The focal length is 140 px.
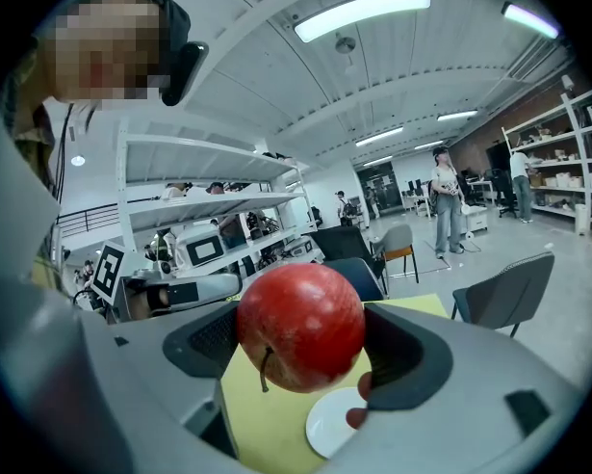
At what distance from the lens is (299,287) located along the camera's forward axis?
0.07 meters

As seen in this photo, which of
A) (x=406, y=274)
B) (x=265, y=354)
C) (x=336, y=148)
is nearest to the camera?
(x=265, y=354)

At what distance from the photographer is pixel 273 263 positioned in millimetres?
1987

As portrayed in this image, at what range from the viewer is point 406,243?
1.33m

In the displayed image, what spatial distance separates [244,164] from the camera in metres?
1.43

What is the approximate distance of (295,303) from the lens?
0.06m

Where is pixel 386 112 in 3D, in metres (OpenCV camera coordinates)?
(2.051, -2.826, 2.332)

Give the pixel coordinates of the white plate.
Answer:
(332, 427)

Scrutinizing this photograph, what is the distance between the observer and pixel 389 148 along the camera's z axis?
4.12 m

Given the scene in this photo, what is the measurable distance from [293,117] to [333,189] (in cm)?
309.3

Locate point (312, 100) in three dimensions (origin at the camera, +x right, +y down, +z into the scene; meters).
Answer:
(0.268, -2.273, 1.870)

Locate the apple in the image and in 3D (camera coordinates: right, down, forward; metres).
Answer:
[299,325], at (0.002, 0.038, 0.058)

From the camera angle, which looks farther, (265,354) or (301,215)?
(301,215)

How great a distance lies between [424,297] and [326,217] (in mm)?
4899

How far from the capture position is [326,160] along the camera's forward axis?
186.94 inches

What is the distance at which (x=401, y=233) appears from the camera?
1.31m

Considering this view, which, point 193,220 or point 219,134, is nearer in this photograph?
point 193,220

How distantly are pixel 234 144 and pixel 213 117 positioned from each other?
1.47 meters

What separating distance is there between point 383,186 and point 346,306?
5789mm
